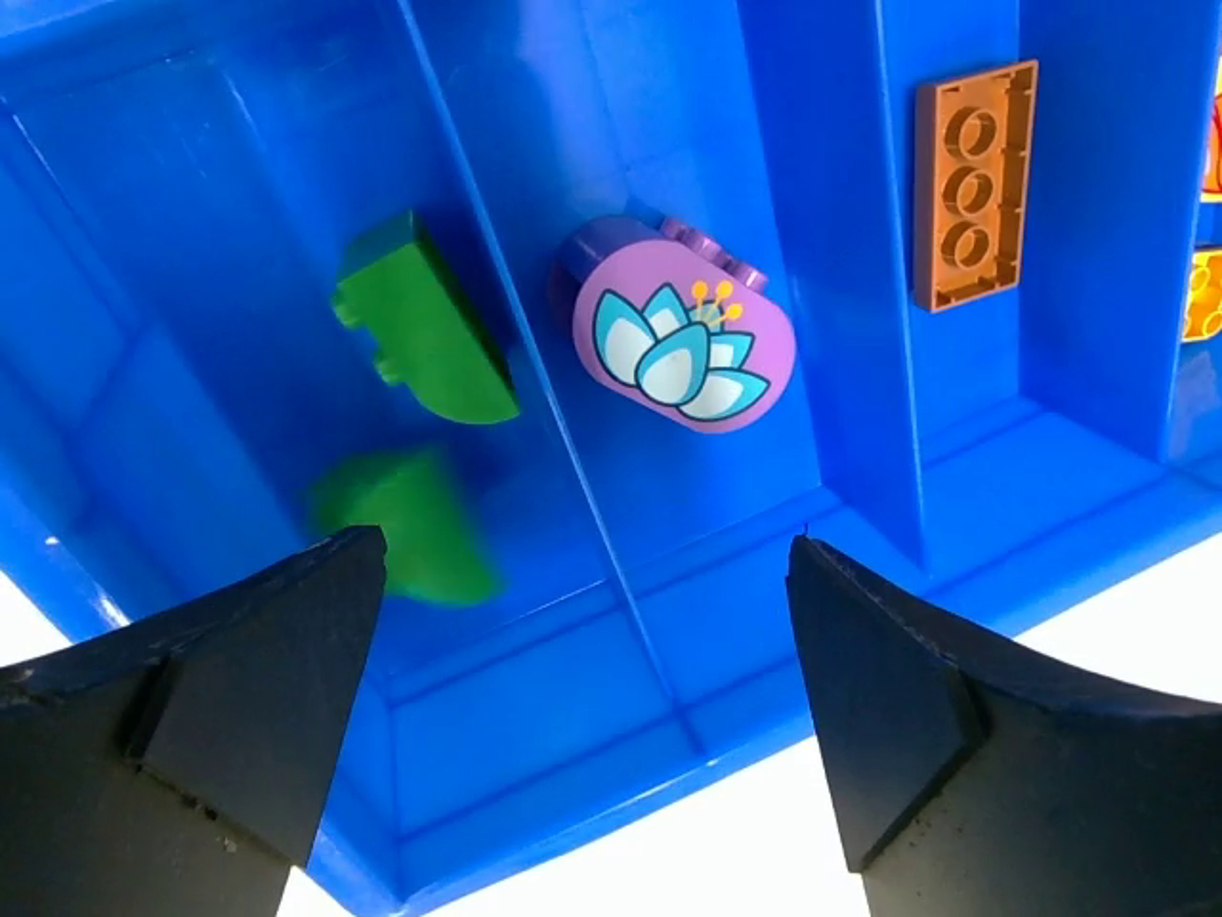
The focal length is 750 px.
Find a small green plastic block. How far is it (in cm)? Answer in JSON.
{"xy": [401, 291], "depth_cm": 16.1}
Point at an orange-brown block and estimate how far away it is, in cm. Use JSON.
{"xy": [974, 123], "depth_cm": 20.8}
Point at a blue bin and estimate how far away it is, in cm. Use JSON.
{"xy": [1012, 449], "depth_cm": 24.6}
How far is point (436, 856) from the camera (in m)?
0.19
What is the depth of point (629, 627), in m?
0.23
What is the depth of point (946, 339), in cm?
24.7
